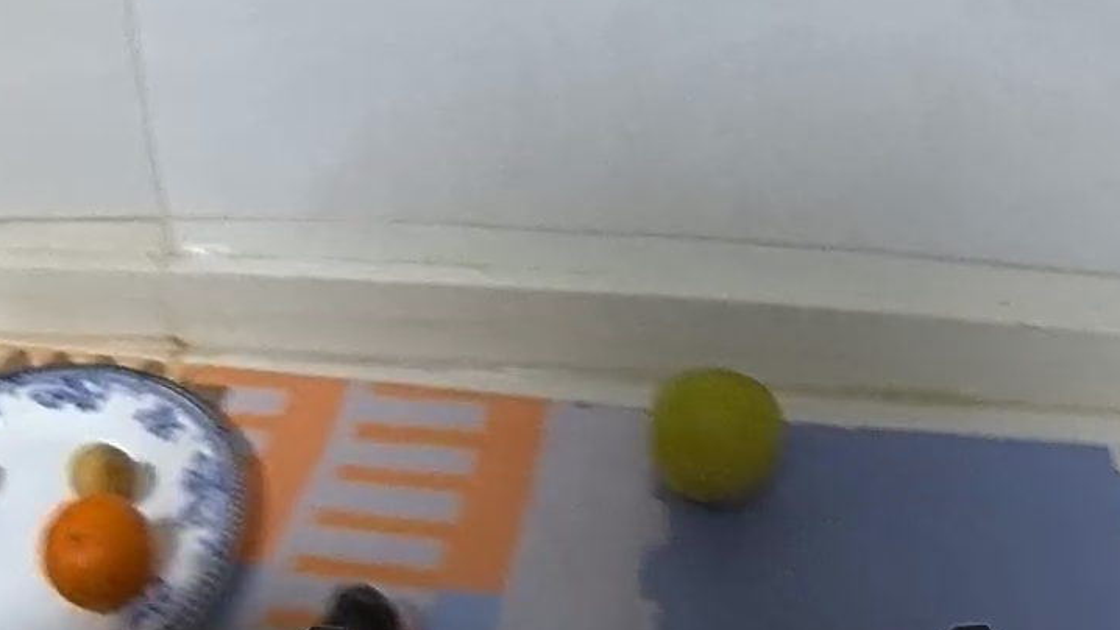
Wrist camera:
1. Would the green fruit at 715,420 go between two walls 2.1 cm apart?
no
